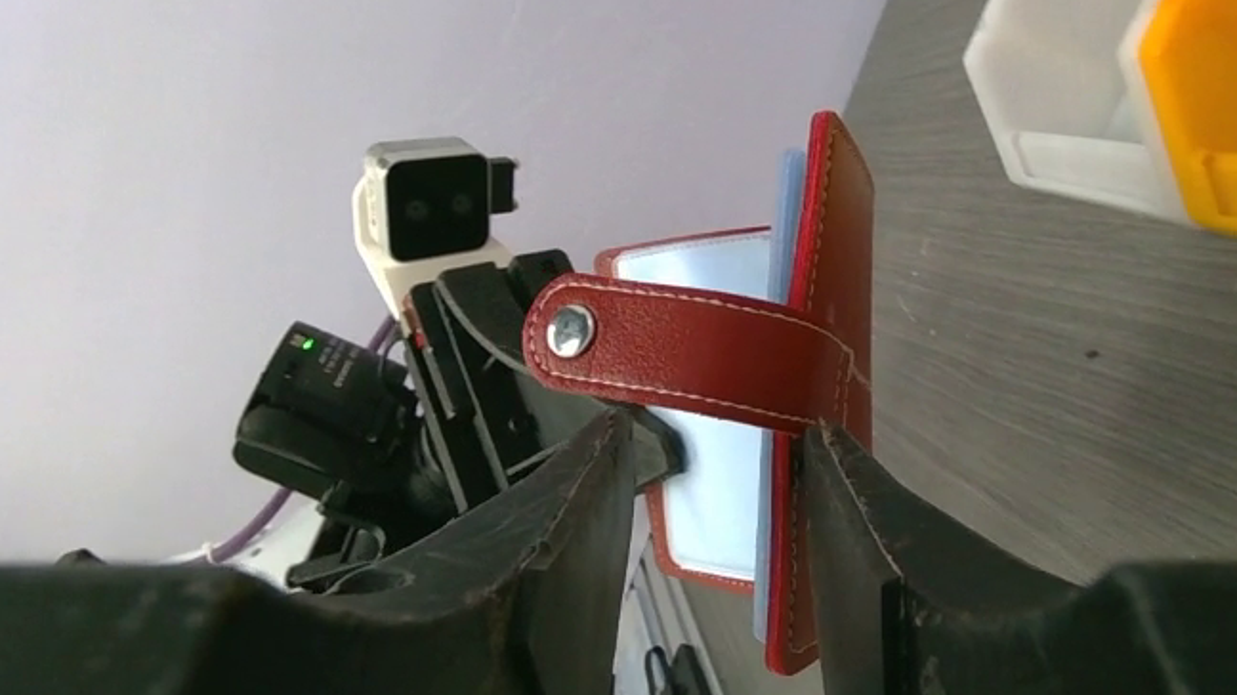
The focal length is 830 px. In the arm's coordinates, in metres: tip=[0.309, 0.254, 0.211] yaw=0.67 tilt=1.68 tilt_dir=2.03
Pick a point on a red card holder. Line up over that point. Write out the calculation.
Red card holder: at (749, 361)
Spot straight below the gripper: (716, 429)
Gap right in the image ≈ 0.017 m
Gap up in the image ≈ -0.001 m
Image right, in the arm's axes = (cos(yaw), sin(yaw)) = (cos(0.67), sin(0.67)) = (0.784, 0.621)
Image up, in the arm's axes = (-sin(yaw), cos(yaw)) = (-0.621, 0.784)
Move = gap right * image right + gap up * image up = 0.017 * (0.784, 0.621) + (-0.001) * (-0.621, 0.784) = (0.014, 0.010) m
Target = tip + move = (0.309, 0.254) + (0.014, 0.010) = (0.323, 0.264) m
Distance to move = sqrt(0.014^2 + 0.010^2) = 0.017 m
Lined up to begin with (within 0.02 m)? 0.017 < 0.02, so yes
